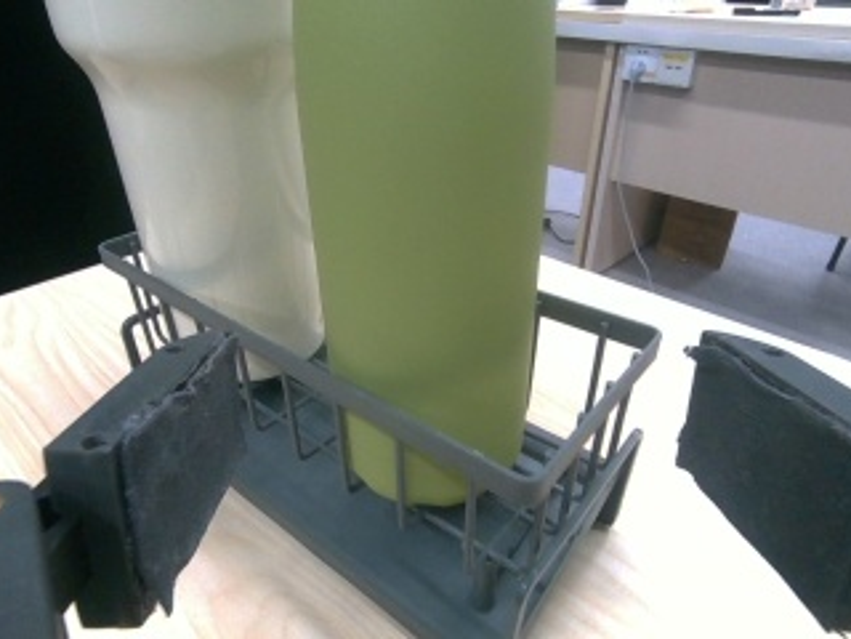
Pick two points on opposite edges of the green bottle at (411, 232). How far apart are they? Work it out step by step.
Actual span: about 6.4 cm
Edge pixels: (315, 232), (541, 232)
Apparent span = 541 - 315 = 226 px
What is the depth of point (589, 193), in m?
1.698
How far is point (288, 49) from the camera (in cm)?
20.2
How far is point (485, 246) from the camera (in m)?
0.151
